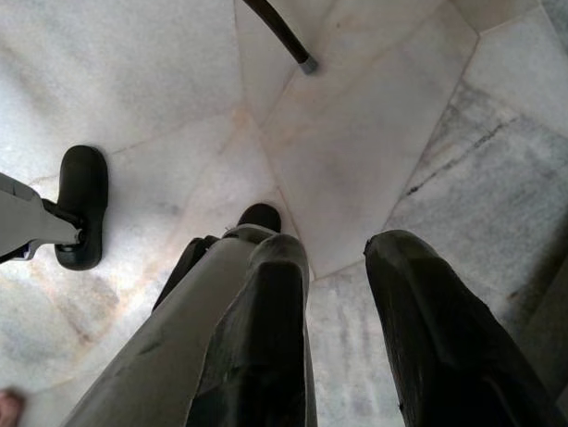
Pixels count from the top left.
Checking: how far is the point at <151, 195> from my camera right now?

Depth: 610 mm.

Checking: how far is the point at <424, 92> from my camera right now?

Depth: 609 mm.

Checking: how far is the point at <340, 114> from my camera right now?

Depth: 604 mm.

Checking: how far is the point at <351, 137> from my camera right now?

Depth: 609 mm.

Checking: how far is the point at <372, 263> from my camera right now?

Depth: 94 mm.

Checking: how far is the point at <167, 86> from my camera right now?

Depth: 580 mm.

